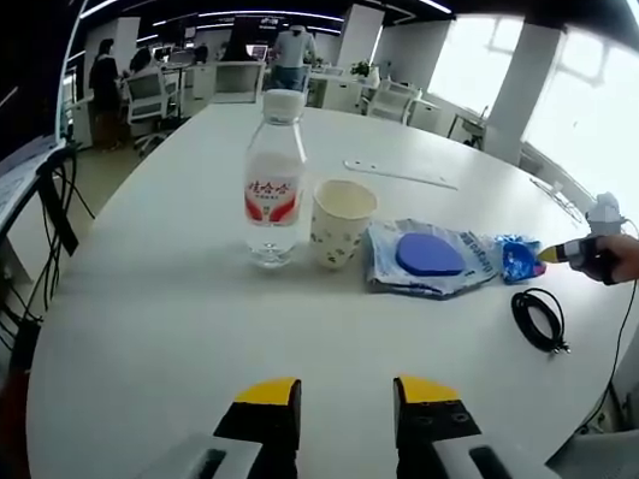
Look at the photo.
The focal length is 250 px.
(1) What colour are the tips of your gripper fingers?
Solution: The tips of my gripper fingers are yellow.
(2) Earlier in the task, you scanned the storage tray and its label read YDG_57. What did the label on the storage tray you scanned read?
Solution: It read YDG_57.
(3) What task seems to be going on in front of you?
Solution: A hand-held gripper on the right seems to be picking up or moving a shiny packet on the table.
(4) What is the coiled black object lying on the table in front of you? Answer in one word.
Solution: Cable
(5) What's the depth to the thin white strip near (397, 175)?
Solution: About 52.0 cm.
(6) gripper aperture needed for the paper cup near (342, 223)?
Solution: About 5.1 cm.
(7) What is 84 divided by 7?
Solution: It is 12.
